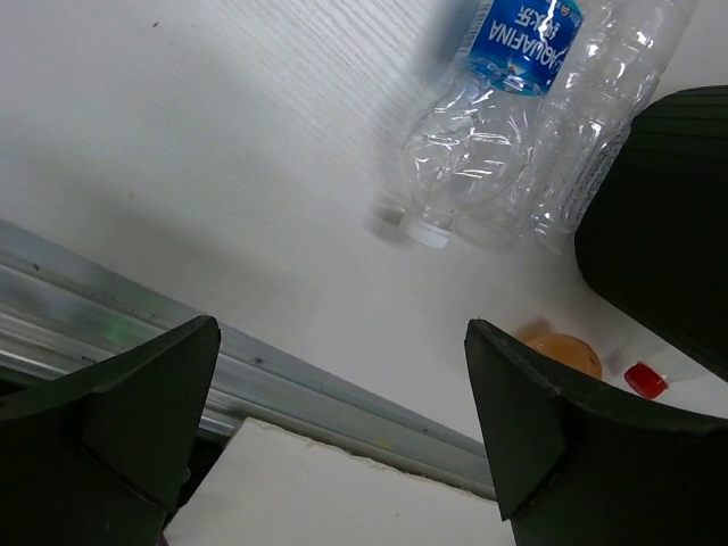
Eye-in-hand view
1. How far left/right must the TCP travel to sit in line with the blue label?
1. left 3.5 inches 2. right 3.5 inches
2. right 3.5 inches
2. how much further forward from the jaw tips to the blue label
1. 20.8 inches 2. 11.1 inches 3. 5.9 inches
3. 5.9 inches
